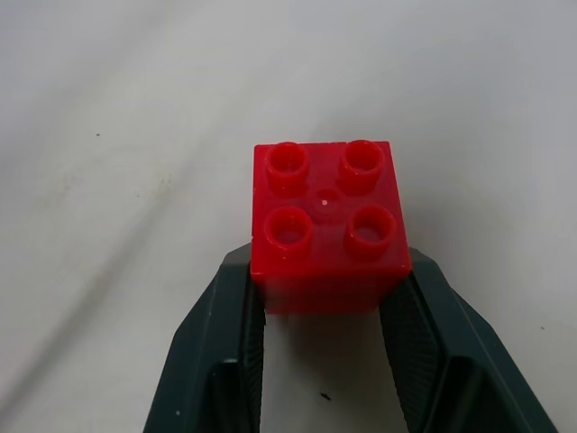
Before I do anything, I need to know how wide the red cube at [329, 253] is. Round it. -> The red cube at [329, 253]: about 3 centimeters.
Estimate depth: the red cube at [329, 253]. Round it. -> Roughly 7 centimeters.
